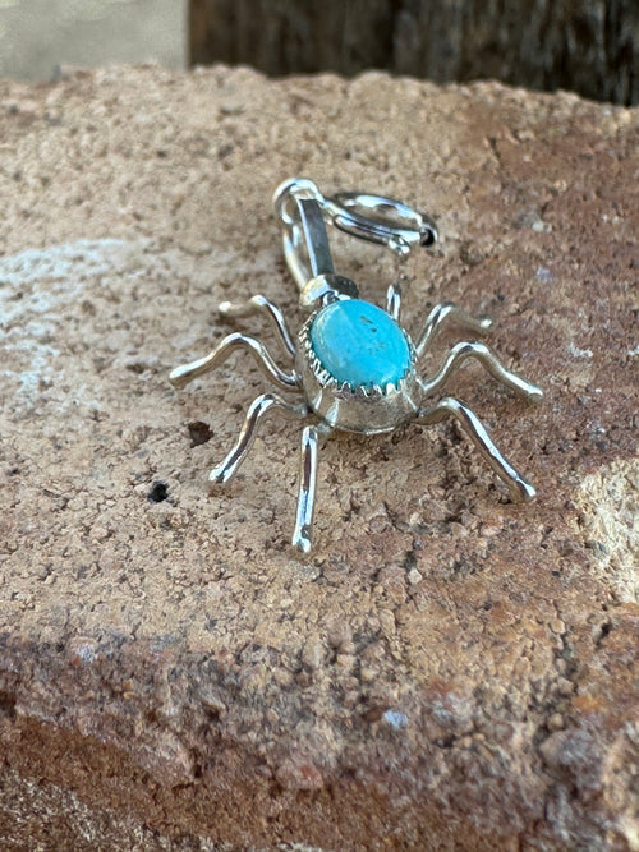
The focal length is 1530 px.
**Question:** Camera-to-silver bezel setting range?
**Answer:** 93mm

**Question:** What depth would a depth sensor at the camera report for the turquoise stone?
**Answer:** 94mm

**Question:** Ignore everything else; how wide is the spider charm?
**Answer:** 24mm

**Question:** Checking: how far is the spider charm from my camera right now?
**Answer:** 94mm

